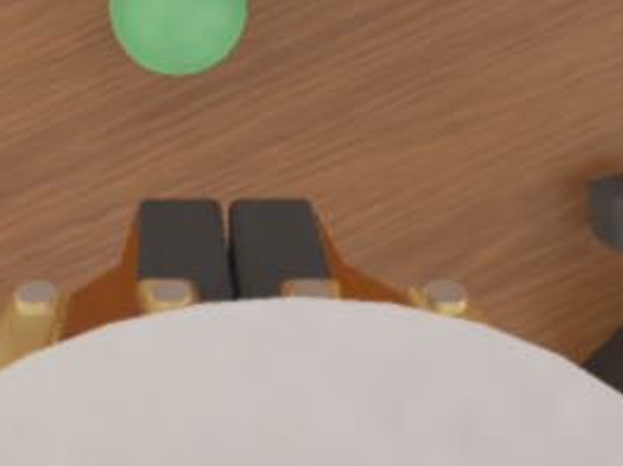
Estimate the true distance between point column 326, row 101 and the ball near column 177, row 5. Roughly is fine.
8cm.
distance camera the ball near column 177, row 5
Roughly is fine.
28cm.
please estimate depth for point column 326, row 101
Roughly is fine.
34cm.
Estimate the distance between the camera and point column 193, row 165. Roughly is fine.
34cm.
Point column 284, row 136 is how far from the camera? Roughly is fine.
34cm.
